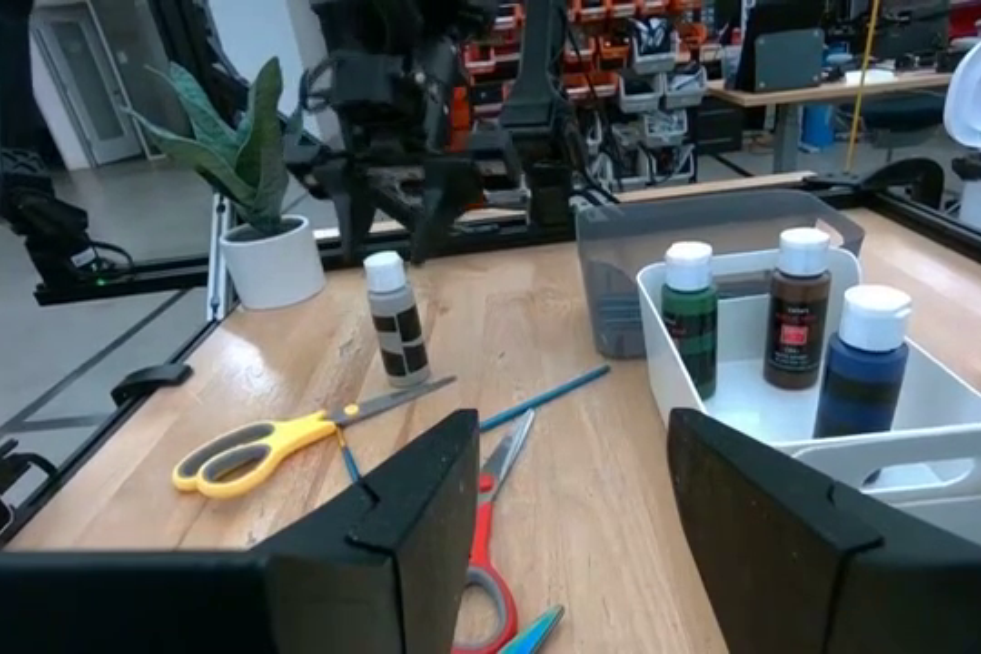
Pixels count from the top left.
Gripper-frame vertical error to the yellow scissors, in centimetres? 16.1 cm down
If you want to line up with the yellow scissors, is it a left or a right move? left
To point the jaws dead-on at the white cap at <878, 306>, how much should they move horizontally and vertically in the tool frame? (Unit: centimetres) 15.7 cm to the right; 2.8 cm down
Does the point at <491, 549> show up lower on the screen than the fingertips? yes
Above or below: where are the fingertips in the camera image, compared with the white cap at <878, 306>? below
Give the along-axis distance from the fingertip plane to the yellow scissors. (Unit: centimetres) approximately 23.0 cm
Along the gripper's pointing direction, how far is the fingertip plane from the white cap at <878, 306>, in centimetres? approximately 15.7 cm
